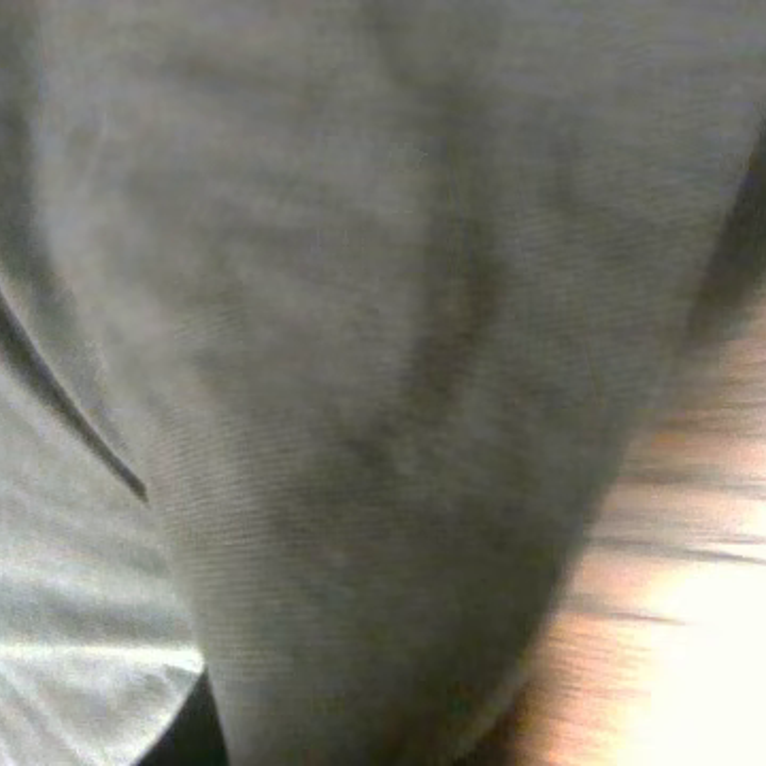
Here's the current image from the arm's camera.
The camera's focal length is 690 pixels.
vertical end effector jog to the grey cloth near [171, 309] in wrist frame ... 4.2 cm up
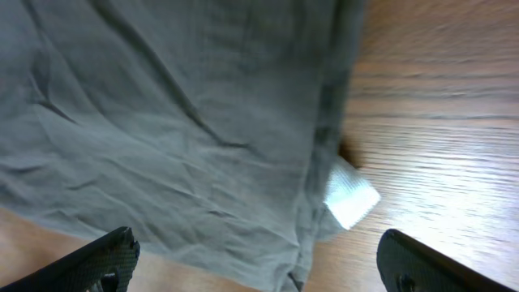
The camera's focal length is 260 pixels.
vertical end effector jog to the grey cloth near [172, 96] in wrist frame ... 3.9 cm up
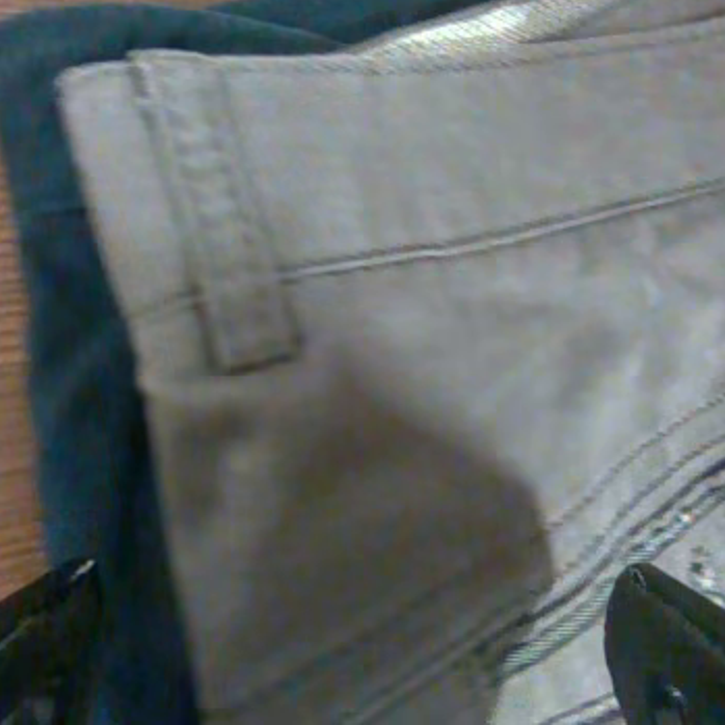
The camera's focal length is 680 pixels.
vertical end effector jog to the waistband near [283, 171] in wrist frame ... 5.3 cm up
